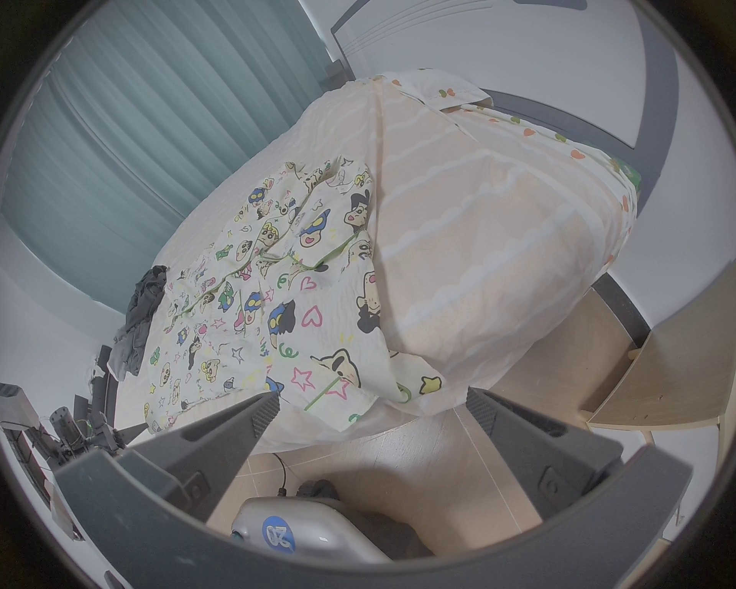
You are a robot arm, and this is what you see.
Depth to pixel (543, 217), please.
15.8 centimeters

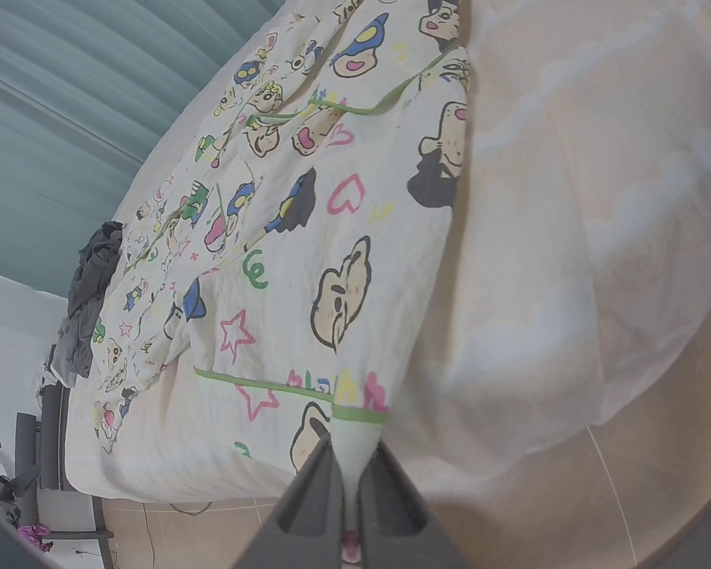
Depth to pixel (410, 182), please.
8.8 centimeters

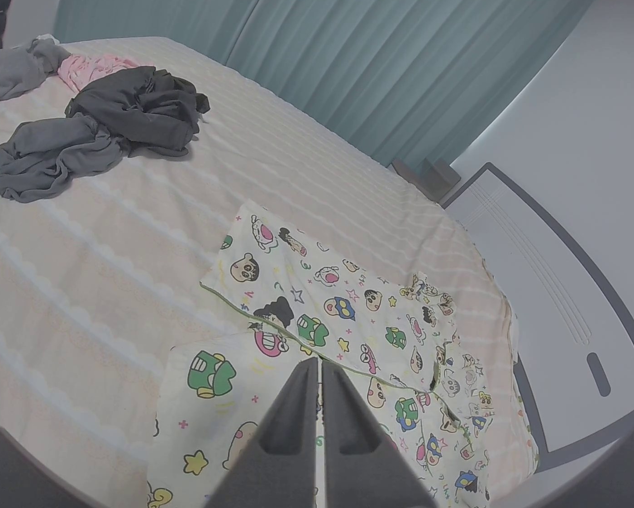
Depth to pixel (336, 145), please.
101.8 centimeters

